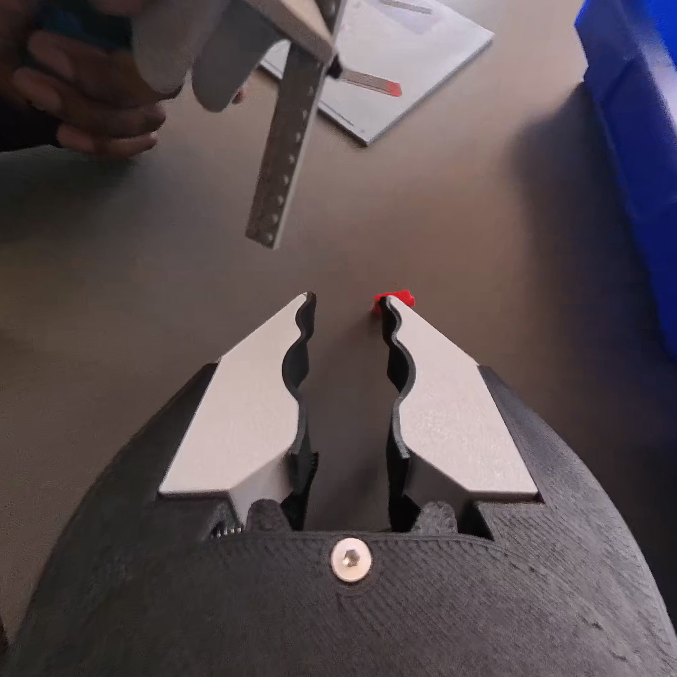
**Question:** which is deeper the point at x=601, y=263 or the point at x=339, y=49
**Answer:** The point at x=339, y=49 is further.

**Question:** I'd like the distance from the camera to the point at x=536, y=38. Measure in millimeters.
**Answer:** The camera is 215 mm from the point at x=536, y=38.

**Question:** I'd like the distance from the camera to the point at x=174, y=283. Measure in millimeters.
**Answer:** Close to 180 mm.

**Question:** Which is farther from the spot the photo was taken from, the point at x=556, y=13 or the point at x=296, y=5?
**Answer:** The point at x=556, y=13 is further away.

